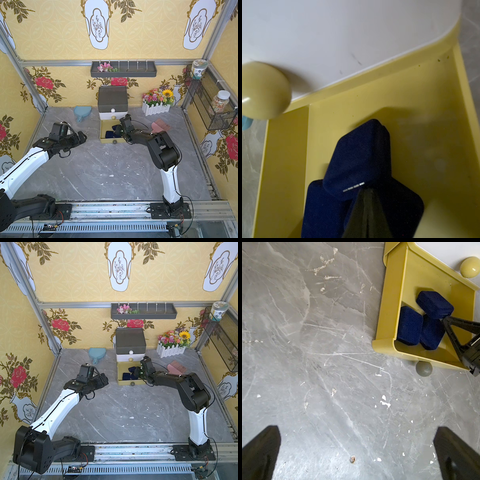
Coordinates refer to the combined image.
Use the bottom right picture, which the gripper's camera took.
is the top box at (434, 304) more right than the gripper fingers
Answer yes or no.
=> yes
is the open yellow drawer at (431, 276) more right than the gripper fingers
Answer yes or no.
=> yes
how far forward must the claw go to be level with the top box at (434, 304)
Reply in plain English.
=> The remaining forward travel before the fingers are even with the top box at (434, 304) is 24.2 centimetres.
